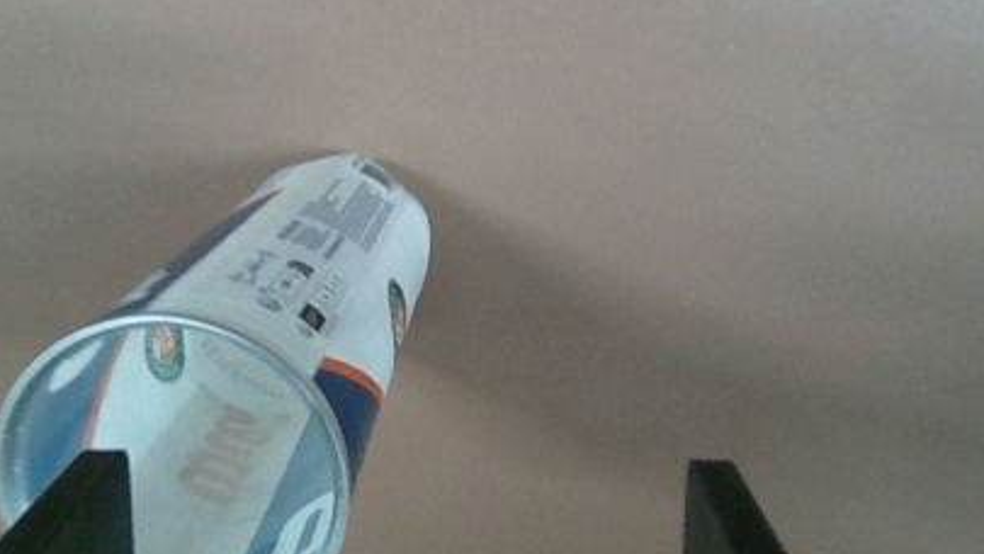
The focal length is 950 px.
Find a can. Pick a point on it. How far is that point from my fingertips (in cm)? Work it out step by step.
Where the fingertips would meet: pixel (410, 512), depth ≈ 16.4 cm
Can: pixel (268, 341), depth ≈ 19.9 cm
Forward = object depth − fingertip depth = 19.9 − 16.4 = 3.5 cm
Right of the fingertips ≈ -3.2 cm
Down from the fingertips ≈ -2.3 cm
Distance = √(forward² + right² + down²) = √(3.5² + (-3.2)² + (-2.3)²) = 5.3 cm
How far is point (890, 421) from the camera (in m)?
0.40
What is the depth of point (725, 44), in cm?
37.8
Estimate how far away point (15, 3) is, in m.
0.39
